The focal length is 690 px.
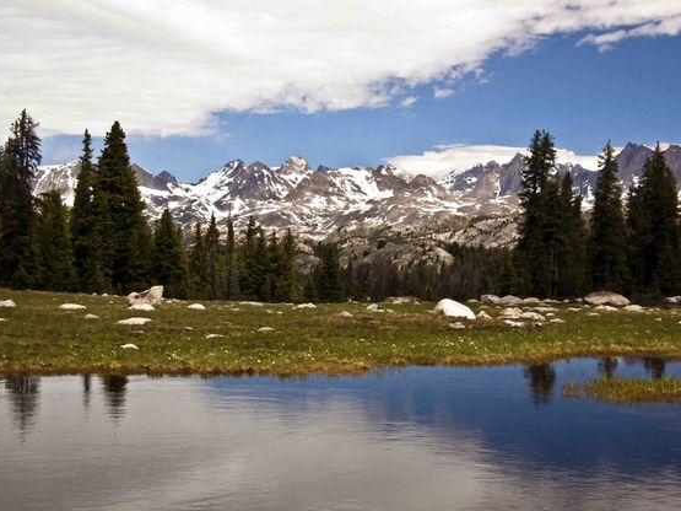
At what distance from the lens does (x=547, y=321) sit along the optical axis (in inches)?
2054

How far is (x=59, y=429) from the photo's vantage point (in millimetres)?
19190

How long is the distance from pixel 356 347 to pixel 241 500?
2254 centimetres

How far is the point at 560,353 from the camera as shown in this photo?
37355 millimetres

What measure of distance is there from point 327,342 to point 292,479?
22.6 m

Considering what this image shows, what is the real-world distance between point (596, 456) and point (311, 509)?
26.5 ft

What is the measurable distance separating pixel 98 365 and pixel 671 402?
884 inches

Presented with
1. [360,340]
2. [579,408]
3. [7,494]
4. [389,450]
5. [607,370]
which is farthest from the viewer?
[360,340]

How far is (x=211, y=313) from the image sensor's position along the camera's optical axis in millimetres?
51528

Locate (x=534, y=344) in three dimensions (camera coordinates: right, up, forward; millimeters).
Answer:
(10886, -4999, 38601)

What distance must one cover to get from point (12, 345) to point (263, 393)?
45.9 ft

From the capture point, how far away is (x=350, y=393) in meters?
25.6

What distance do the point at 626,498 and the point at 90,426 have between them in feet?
46.3

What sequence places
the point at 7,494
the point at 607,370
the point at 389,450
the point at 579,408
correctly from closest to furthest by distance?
the point at 7,494 → the point at 389,450 → the point at 579,408 → the point at 607,370

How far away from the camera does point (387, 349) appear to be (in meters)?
35.7

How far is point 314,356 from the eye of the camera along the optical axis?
32.4 meters

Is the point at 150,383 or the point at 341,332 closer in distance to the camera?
the point at 150,383

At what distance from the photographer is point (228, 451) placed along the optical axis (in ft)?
56.5

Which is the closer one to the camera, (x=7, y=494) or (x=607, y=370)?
(x=7, y=494)

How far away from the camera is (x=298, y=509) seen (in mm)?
13091

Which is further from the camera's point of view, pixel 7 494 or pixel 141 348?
pixel 141 348

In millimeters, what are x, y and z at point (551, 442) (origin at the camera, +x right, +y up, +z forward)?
(5709, -5064, 18598)

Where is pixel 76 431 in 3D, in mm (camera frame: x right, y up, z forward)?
(-7288, -4866, 18942)
